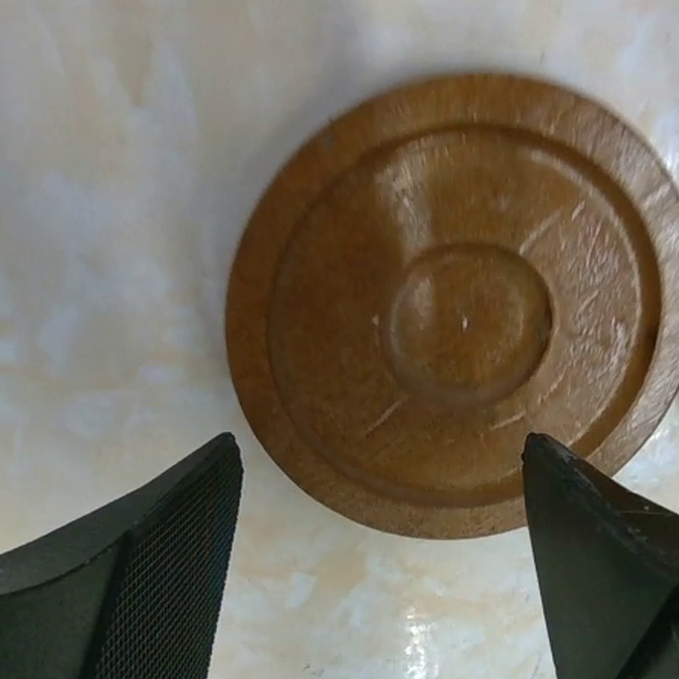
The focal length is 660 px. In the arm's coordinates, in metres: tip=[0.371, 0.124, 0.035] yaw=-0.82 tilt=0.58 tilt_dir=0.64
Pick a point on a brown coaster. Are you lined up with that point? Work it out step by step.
Brown coaster: pixel (463, 296)
Spot straight below the gripper: (377, 430)
Gap right in the image ≈ 0.019 m
Gap up in the image ≈ 0.034 m
Image right, in the arm's axes = (cos(yaw), sin(yaw)) = (cos(-0.82), sin(-0.82)) = (0.682, -0.731)
Image up, in the arm's axes = (-sin(yaw), cos(yaw)) = (0.731, 0.682)
Move = gap right × image right + gap up × image up = 0.019 × (0.682, -0.731) + 0.034 × (0.731, 0.682) = (0.038, 0.009) m
New position = tip + move = (0.371, 0.124) + (0.038, 0.009) = (0.409, 0.133) m
Distance to move = √(0.038² + 0.009²) = 0.039 m
Lined up (within 0.02 m)? 0.039 ≥ 0.02, so no
